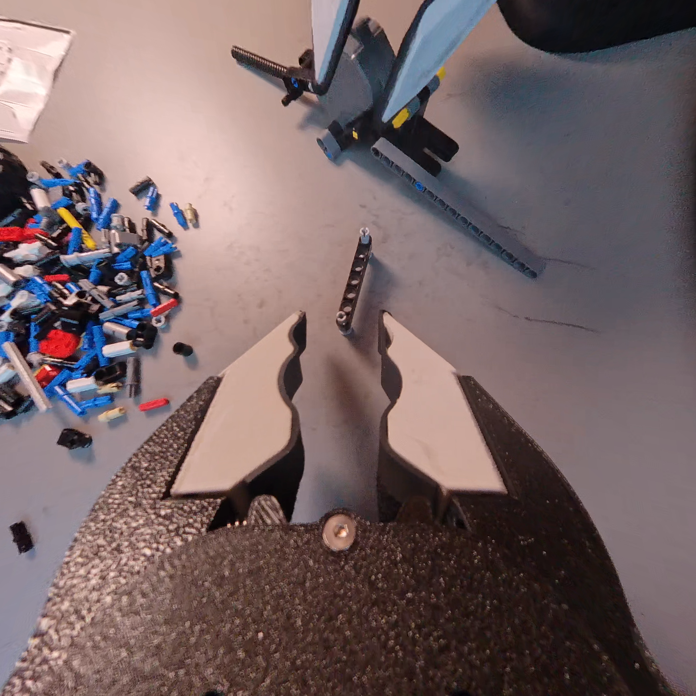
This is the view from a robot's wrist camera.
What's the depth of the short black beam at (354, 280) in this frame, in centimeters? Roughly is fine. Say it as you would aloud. sixteen centimetres
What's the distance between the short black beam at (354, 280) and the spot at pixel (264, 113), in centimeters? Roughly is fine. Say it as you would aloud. fifteen centimetres
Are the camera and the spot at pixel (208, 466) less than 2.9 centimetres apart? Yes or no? no
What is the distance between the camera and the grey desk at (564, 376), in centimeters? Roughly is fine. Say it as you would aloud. fifteen centimetres
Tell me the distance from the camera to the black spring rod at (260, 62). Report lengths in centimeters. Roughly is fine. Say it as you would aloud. twenty centimetres
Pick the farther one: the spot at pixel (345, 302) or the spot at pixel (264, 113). the spot at pixel (264, 113)
